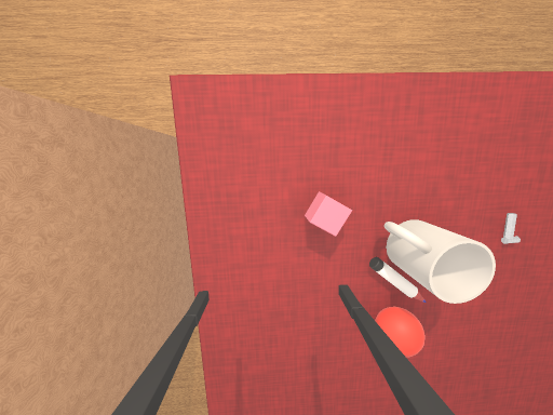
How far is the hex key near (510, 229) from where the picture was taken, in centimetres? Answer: 28.6 cm.
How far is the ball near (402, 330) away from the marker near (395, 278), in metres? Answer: 0.059 m.
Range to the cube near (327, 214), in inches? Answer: 9.5 in.
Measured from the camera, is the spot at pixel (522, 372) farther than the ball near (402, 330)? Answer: Yes.
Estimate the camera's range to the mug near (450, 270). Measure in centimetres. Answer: 25.8 cm.
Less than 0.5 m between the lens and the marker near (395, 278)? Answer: Yes.
